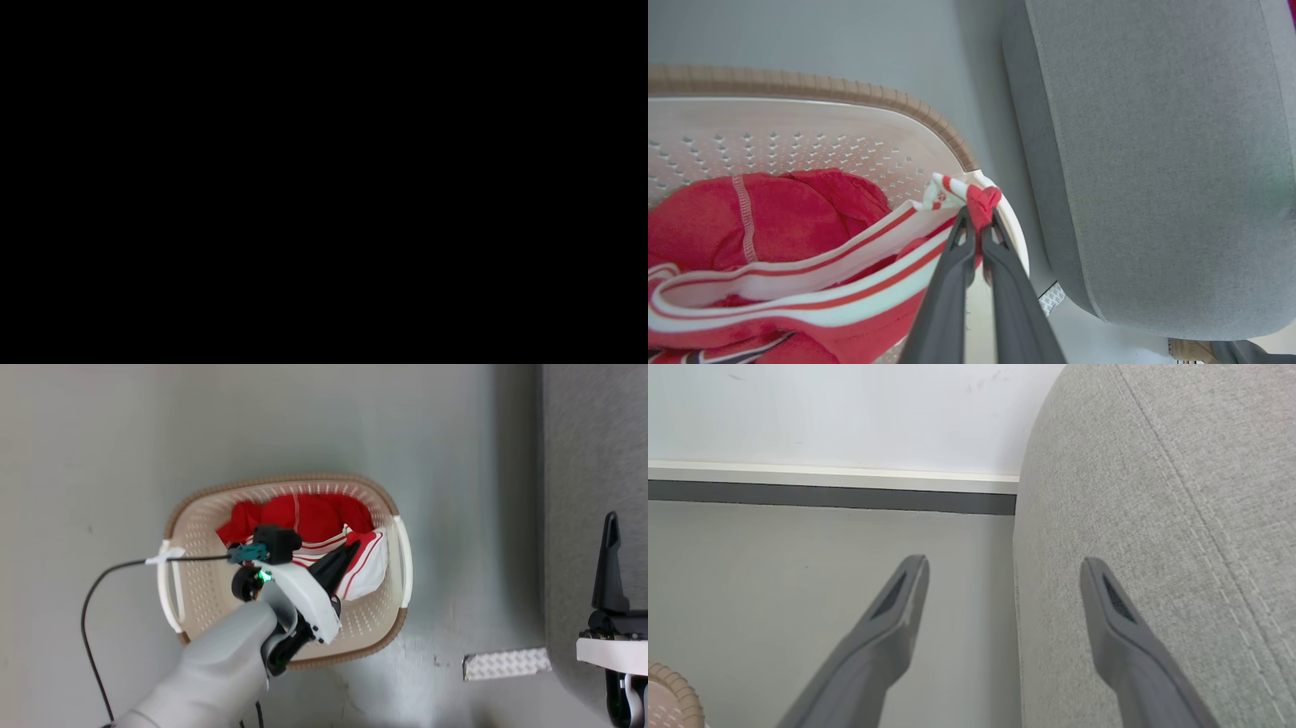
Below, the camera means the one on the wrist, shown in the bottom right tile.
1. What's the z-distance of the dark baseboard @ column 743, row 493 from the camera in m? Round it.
That's 0.59 m.
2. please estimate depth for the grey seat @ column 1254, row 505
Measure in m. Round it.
Its depth is about 0.12 m.
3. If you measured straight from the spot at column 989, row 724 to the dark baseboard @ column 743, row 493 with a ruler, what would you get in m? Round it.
Best guess: 0.48 m.
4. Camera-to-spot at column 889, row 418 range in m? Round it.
Roughly 0.50 m from the viewpoint.
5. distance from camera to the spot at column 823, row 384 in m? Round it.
About 0.47 m from the camera.
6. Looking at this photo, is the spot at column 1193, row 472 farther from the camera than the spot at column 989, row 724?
Nope
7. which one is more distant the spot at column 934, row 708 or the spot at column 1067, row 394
the spot at column 934, row 708
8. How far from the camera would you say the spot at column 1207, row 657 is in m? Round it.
The depth is 0.11 m.
